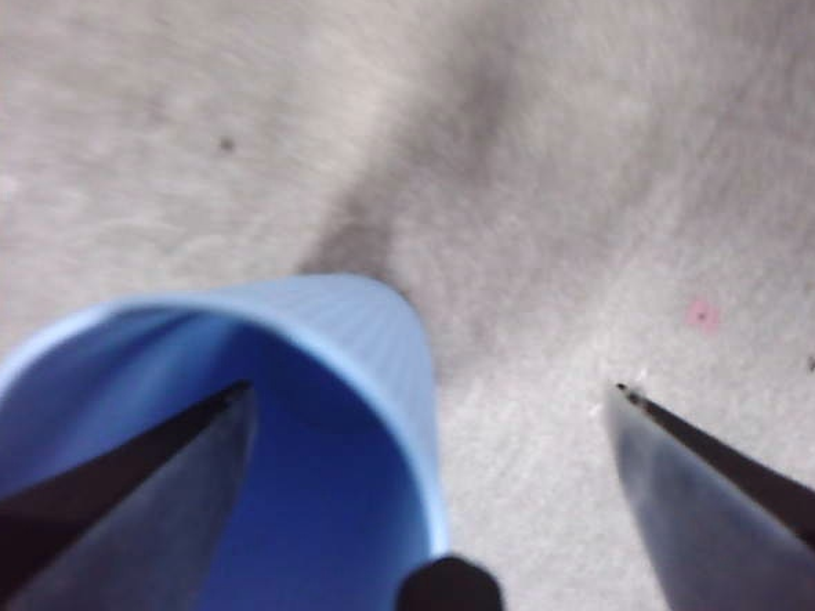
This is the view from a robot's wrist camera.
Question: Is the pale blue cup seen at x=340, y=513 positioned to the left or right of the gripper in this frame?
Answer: left

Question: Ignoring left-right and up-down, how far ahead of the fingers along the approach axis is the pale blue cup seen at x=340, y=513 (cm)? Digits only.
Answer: 2.0

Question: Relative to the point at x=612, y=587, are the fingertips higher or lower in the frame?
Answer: higher

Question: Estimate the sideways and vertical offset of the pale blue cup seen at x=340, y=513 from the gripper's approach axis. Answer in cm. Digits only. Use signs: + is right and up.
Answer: (-2.7, -4.9)

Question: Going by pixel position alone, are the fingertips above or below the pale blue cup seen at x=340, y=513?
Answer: above

